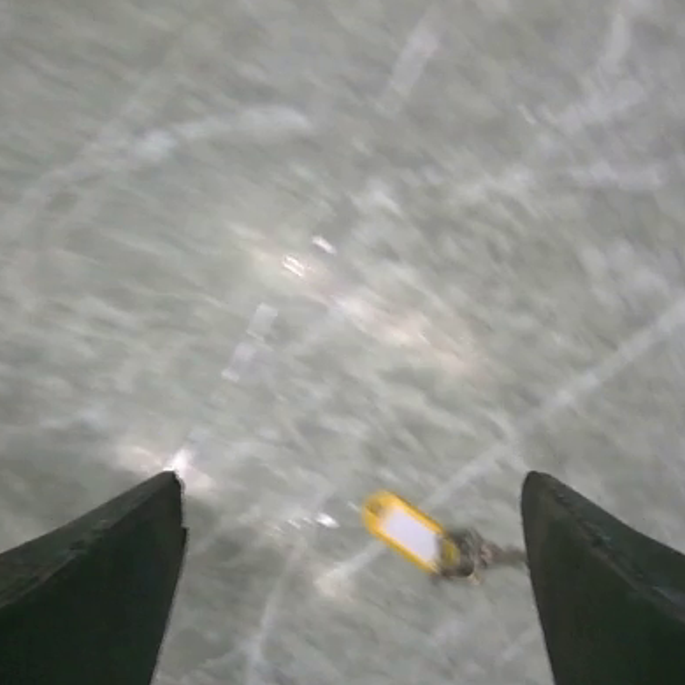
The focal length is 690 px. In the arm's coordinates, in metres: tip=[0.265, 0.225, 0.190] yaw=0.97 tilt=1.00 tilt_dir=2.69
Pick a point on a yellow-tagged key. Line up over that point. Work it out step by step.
Yellow-tagged key: pixel (390, 517)
Going straight down, the gripper lands at: (462, 484)
Offset right in the picture ≈ -0.034 m
Offset up in the picture ≈ -0.015 m
Picture right, in the arm's axes = (cos(yaw), sin(yaw)) = (cos(0.97), sin(0.97)) = (0.565, 0.825)
Picture up, in the arm's axes = (-sin(yaw), cos(yaw)) = (-0.825, 0.565)
Move = offset right * picture right + offset up * picture up = -0.034 * (0.565, 0.825) + (-0.015) * (-0.825, 0.565) = (-0.007, -0.037) m
New position = tip + move = (0.265, 0.225) + (-0.007, -0.037) = (0.258, 0.188) m
Distance to move = sqrt((-0.007)^2 + (-0.037)^2) = 0.038 m
Lined up before moving (within 0.02 m)? 0.038 >= 0.02, so no
